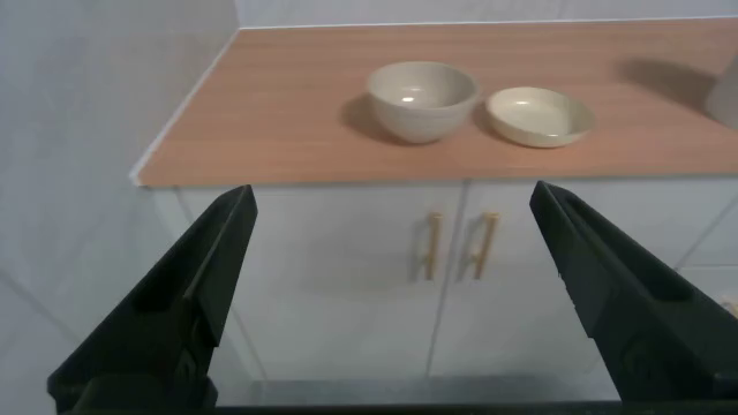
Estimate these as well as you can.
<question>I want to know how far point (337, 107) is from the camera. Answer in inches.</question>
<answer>about 22.5 in</answer>
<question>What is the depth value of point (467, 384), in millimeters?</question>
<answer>about 996 mm</answer>
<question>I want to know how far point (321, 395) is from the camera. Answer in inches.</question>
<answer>about 39.1 in</answer>
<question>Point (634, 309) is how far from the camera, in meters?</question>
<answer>about 0.078 m</answer>
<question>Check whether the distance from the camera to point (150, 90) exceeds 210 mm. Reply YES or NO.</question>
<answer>YES</answer>
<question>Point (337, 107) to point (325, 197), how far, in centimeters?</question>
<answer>about 15.7 cm</answer>
